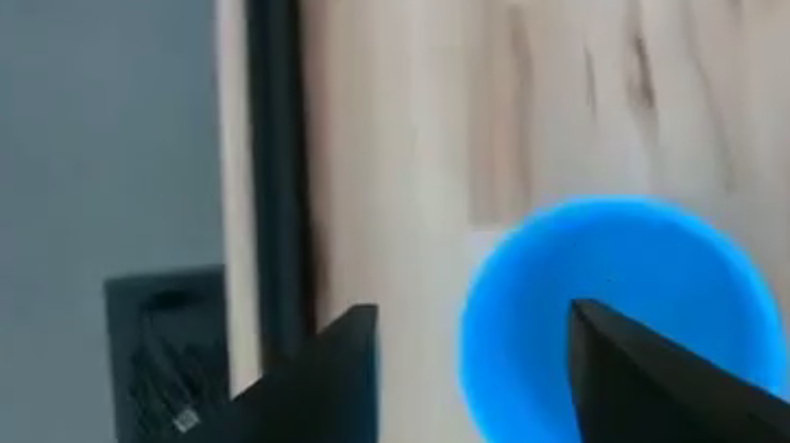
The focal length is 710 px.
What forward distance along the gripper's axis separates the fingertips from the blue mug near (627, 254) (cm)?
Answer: About 9.6 cm
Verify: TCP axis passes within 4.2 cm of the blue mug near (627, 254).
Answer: No
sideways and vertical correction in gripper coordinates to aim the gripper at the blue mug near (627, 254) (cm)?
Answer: 5.5 cm right / 2.8 cm down
